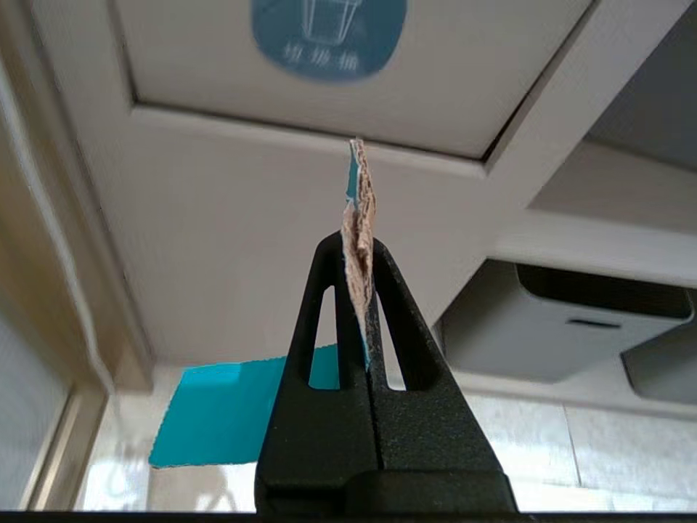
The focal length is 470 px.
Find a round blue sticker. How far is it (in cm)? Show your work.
Pixel: (329, 38)
Endpoints: (255, 40), (398, 40)
Apparent span = 398 - 255 = 143 px
Real span: about 9.1 cm
Distance from the camera = focal length * real span / apparent span = 470 * 9.1 / 143 = 29.9 cm
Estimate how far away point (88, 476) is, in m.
0.72
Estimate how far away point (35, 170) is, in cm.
35.6
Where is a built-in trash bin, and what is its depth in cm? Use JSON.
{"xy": [536, 322], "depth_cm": 65.0}
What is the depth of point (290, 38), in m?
0.30
